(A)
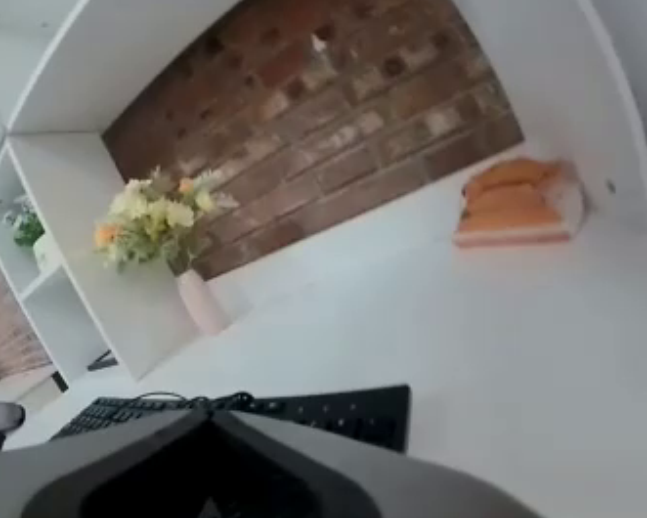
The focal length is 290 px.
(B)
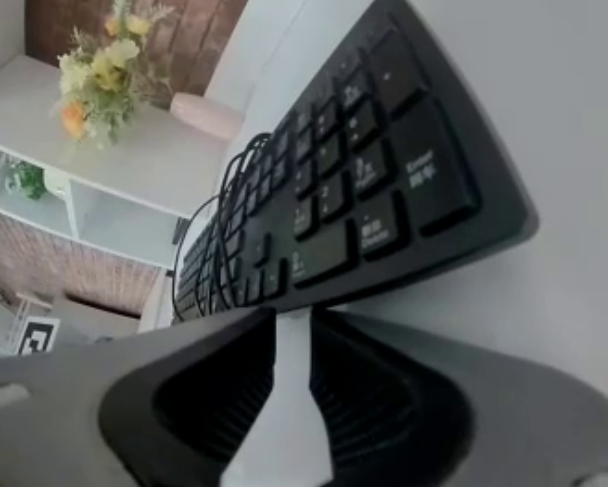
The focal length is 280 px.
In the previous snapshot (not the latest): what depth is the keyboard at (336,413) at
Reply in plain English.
Estimated at 18.7 cm.
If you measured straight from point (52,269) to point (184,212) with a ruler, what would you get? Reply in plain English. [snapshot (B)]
~179.6 cm
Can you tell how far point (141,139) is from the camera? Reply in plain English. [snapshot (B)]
Looks like 44.2 cm.
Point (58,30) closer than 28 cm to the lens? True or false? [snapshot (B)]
false
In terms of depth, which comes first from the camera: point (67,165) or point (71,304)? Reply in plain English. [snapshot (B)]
Point (67,165) is in front.
